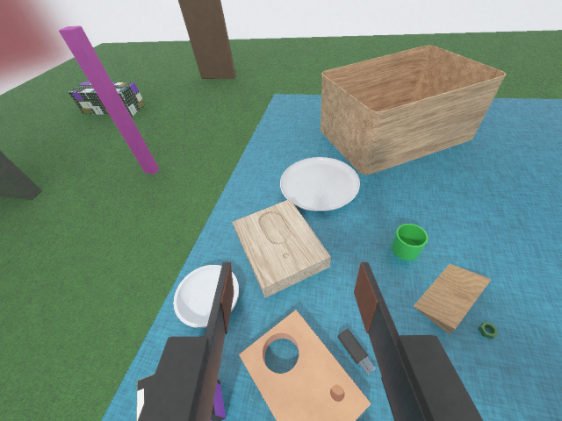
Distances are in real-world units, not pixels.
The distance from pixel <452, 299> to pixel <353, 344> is 15 cm.
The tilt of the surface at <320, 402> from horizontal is 0°.
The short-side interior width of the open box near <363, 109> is 20 cm.
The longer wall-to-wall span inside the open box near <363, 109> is 28 cm.
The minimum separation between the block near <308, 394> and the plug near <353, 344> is 2 cm.
